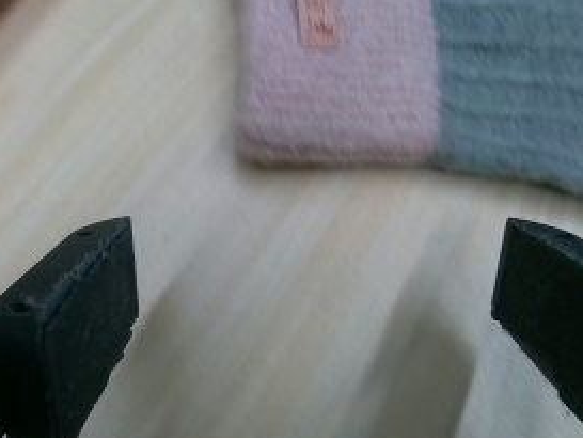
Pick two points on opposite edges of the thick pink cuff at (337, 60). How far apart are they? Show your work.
Real size: about 5.5 cm
Endpoints: (242, 60), (436, 60)
Apparent size = 436 - 242 = 194 px
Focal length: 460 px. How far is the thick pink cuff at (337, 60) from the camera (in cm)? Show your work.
Distance from the camera = focal length * real size / apparent size = 460 * 5.5 / 194 = 13.0 cm
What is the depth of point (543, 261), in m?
0.080
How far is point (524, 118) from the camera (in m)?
0.132
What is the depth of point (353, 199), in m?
0.124
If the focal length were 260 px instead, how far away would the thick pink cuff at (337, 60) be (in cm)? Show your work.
Distance from the camera = focal length * real size / apparent size = 260 * 5.5 / 194 = 7.4 cm
